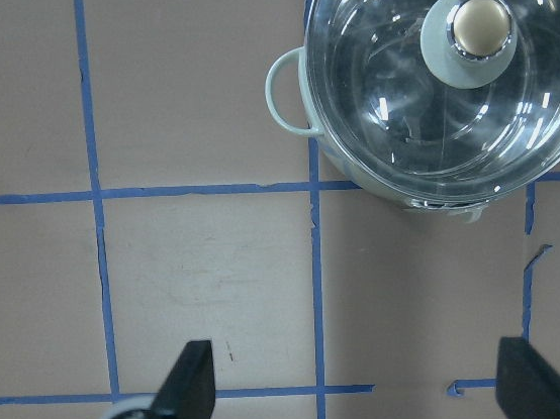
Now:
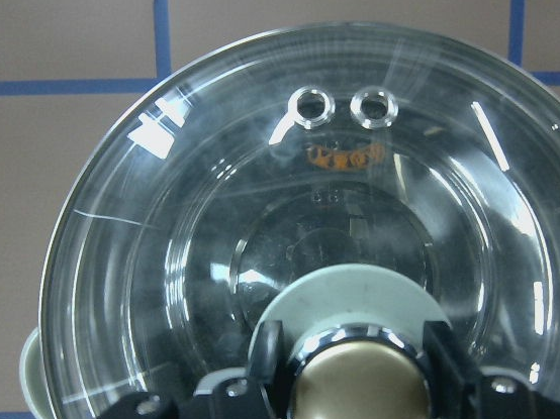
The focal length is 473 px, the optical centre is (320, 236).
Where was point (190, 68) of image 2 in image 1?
out of view
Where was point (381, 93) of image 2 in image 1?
out of view
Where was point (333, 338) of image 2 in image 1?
out of view
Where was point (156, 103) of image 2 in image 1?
out of view
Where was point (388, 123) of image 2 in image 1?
out of view
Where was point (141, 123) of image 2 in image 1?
out of view
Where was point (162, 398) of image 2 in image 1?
on the gripper
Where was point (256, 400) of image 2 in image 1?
on the gripper
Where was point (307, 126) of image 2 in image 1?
out of view
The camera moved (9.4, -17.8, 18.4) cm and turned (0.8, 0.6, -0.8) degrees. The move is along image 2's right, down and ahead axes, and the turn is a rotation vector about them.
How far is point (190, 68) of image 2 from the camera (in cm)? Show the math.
Match in image 1: out of view, so can't triangulate
Estimated depth ≈ 17.5 cm
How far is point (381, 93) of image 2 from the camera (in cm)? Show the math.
Match in image 1: out of view, so can't triangulate
Estimated depth ≈ 18.2 cm
